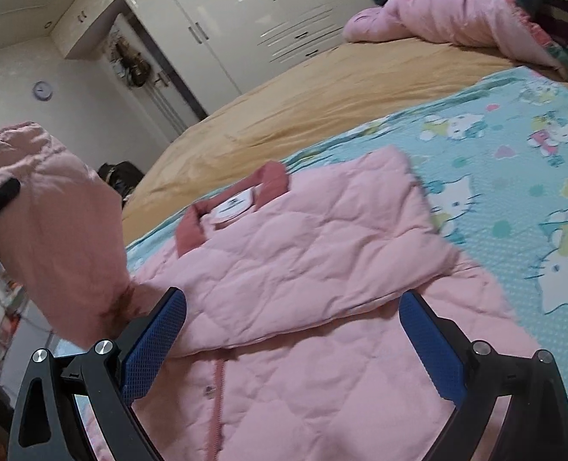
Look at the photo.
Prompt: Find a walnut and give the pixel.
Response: no walnut visible

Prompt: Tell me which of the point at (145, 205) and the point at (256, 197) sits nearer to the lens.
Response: point at (256, 197)

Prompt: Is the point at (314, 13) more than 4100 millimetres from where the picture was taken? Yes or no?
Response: no

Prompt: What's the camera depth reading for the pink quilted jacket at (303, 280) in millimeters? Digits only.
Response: 241

